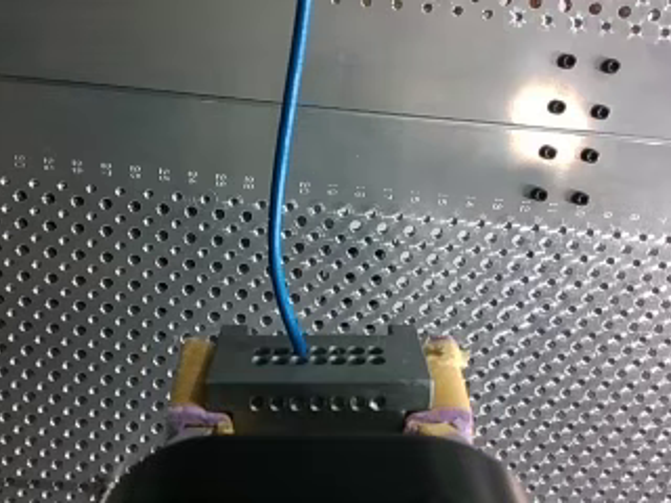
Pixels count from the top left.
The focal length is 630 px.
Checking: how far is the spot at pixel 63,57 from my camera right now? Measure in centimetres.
42.4 cm
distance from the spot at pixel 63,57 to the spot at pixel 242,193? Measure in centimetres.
14.9 cm
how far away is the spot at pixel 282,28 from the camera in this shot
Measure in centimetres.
42.6 cm
